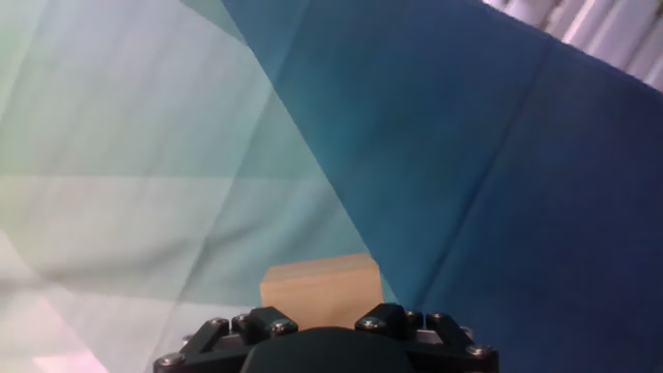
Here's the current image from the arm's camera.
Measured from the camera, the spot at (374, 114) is 35 centimeters away.
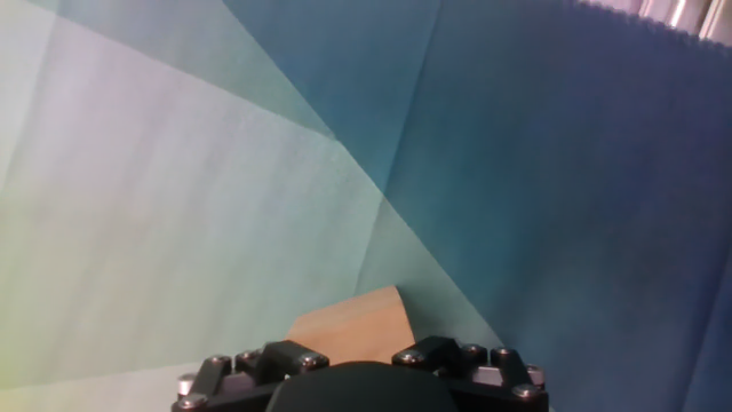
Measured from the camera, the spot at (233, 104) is 30 centimeters away.
